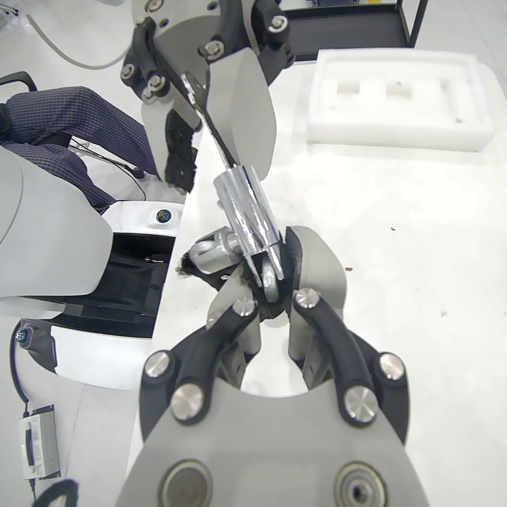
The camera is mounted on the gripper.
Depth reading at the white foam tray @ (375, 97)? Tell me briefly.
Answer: It's about 0.392m away.
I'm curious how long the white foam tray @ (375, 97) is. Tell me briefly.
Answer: That's around 0.302m.
